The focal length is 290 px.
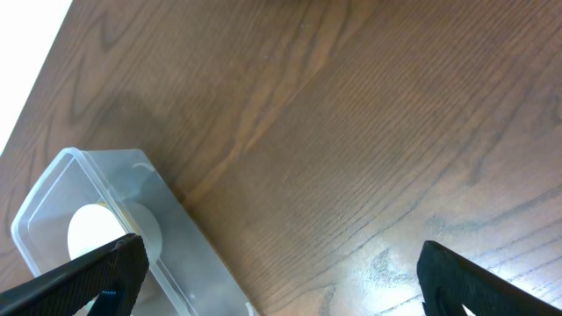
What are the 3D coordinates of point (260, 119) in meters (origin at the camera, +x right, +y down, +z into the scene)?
(-0.021, -0.042, 0.325)

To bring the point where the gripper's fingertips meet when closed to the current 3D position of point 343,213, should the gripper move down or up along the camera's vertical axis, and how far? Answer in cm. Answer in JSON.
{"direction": "down", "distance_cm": 2.5}

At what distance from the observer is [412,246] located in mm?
280

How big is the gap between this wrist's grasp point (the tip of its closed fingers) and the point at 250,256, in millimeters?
275

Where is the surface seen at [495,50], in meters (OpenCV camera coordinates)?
(0.183, -0.090, 0.237)

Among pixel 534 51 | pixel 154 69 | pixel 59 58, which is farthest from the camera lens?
pixel 59 58

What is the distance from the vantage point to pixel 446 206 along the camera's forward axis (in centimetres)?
26.5

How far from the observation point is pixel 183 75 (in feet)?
1.170

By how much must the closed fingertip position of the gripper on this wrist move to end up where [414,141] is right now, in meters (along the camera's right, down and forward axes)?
(0.129, -0.049, 0.173)

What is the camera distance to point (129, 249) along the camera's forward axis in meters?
0.089

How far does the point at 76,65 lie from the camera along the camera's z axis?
16.75 inches

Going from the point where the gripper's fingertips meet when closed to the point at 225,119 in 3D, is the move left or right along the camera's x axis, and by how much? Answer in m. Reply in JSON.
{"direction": "left", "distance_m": 0.064}

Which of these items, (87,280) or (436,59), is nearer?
(87,280)

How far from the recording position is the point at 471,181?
0.835 feet

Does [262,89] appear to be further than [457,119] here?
Yes

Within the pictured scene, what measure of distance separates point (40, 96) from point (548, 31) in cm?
65.3

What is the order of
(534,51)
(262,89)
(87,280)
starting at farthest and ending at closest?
(262,89) → (534,51) → (87,280)

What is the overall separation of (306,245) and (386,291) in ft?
0.313

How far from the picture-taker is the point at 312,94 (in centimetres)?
29.9

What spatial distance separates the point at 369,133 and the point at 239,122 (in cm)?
14.7

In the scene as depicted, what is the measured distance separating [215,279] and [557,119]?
0.391m

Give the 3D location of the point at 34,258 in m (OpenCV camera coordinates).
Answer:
(-0.313, 0.131, 0.363)

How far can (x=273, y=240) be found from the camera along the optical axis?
33.7 cm

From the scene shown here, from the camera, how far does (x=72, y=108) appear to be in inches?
17.39

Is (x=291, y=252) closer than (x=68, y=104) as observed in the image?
Yes

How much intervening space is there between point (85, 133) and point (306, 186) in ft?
1.173

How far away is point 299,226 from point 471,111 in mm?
203
